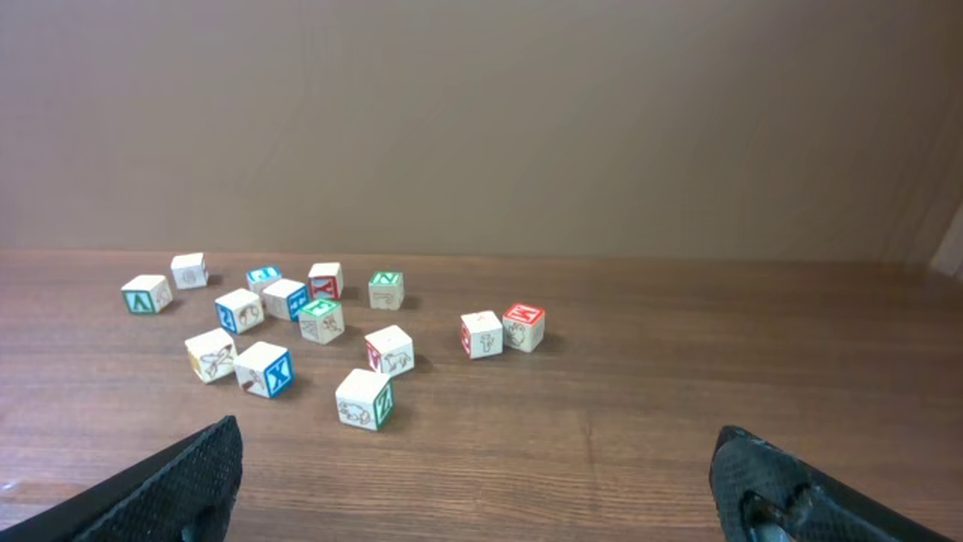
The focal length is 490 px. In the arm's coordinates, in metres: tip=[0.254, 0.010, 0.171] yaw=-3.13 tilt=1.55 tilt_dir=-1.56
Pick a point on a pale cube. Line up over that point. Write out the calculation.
Pale cube: at (212, 351)
Going straight down, the gripper lands: below the image
Error right in the image ≈ -0.213 m
Error up in the image ≈ 0.254 m
Image right, in the arm's axes = (cos(yaw), sin(yaw)) = (cos(-3.13), sin(-3.13)) = (-1.000, -0.012)
Image up, in the arm's axes = (-sin(yaw), cos(yaw)) = (0.012, -1.000)
Move = error right · image right + error up · image up = -0.213 · (-1.000, -0.012) + 0.254 · (0.012, -1.000) = (0.216, -0.251) m
Goal = tip + move = (0.254, 0.010) + (0.216, -0.251) = (0.470, -0.241) m
Distance to move = √(0.216² + (-0.251)²) = 0.331 m
Lined up to begin with (within 0.02 m)? 0.331 ≥ 0.02, so no
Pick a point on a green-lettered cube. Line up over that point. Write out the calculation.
Green-lettered cube: at (319, 315)
Going straight down, the gripper lands: below the image
Error right in the image ≈ -0.141 m
Error up in the image ≈ 0.310 m
Image right, in the arm's axes = (cos(yaw), sin(yaw)) = (cos(-3.13), sin(-3.13)) = (-1.000, -0.012)
Image up, in the arm's axes = (-sin(yaw), cos(yaw)) = (0.012, -1.000)
Move = error right · image right + error up · image up = -0.141 · (-1.000, -0.012) + 0.310 · (0.012, -1.000) = (0.145, -0.308) m
Goal = tip + move = (0.254, 0.010) + (0.145, -0.308) = (0.399, -0.298) m
Distance to move = √(0.145² + (-0.308)²) = 0.340 m
Lined up to begin with (within 0.02 m)? 0.340 ≥ 0.02, so no
